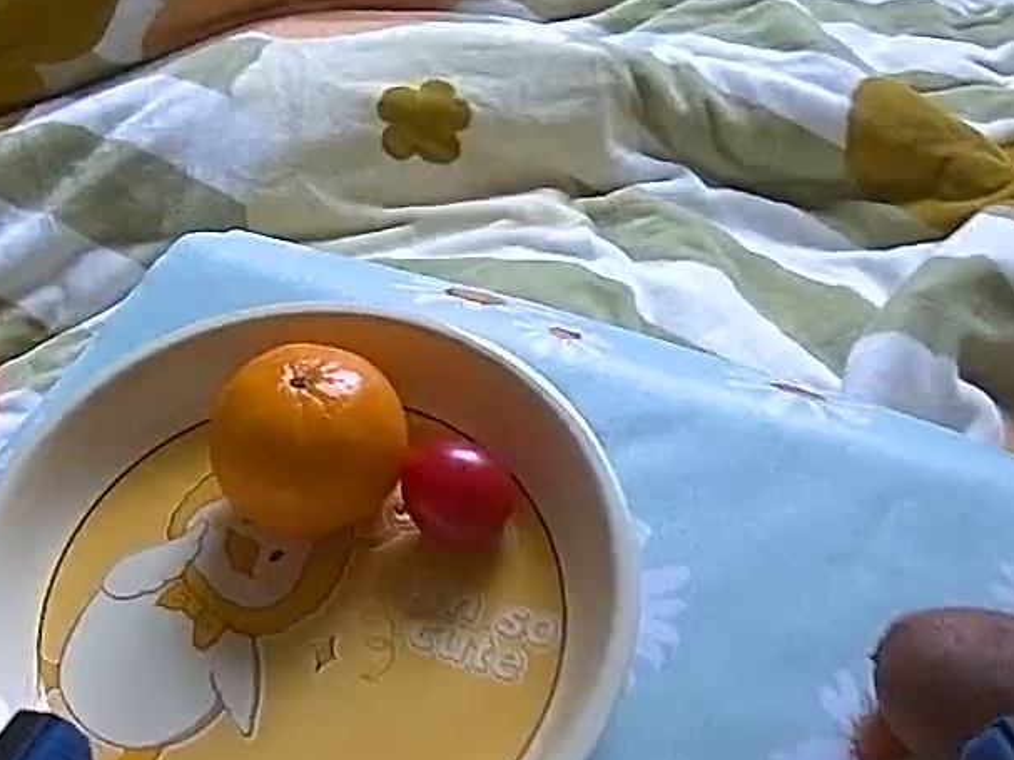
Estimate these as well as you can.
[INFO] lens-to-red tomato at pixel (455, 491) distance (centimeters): 29.4
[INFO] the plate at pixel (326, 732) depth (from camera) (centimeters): 27.5
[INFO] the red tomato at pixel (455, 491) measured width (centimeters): 3.4
